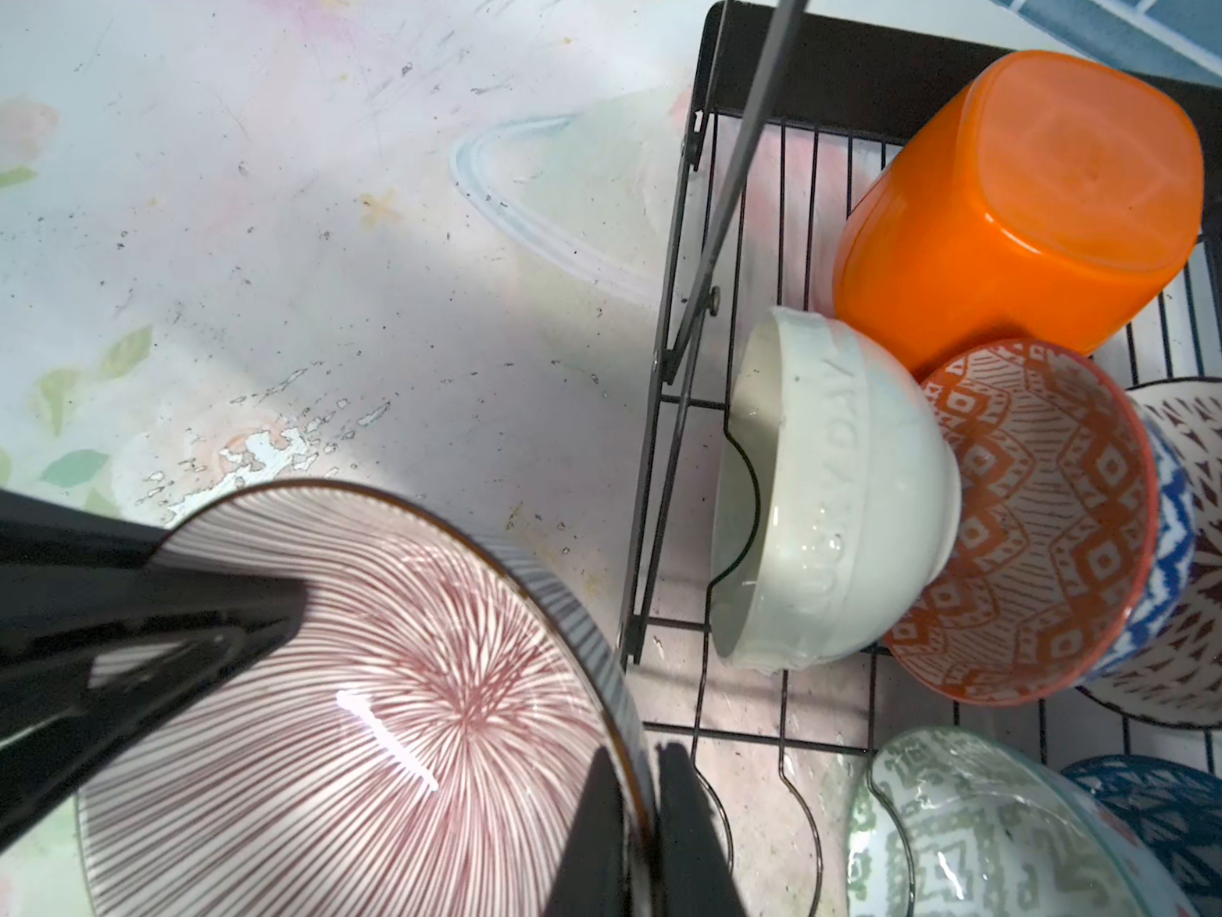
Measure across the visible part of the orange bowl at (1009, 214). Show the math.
Real size ≈ 9.6 cm
Opposite edges: (921, 130), (1127, 323)
Size in pixels = √((1127 − 921)² + (323 − 130)²) = 282 px
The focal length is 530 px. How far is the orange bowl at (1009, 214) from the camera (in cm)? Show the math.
Distance = focal length × real size ÷ size in pixels = 530 × 9.6 ÷ 282 = 18.0 cm
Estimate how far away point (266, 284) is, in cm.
26.4
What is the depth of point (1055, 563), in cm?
20.0
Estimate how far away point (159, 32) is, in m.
0.295
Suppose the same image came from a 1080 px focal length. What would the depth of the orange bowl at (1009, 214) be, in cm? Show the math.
Distance = focal length × real size ÷ size in pixels = 1080 × 9.6 ÷ 282 = 36.8 cm
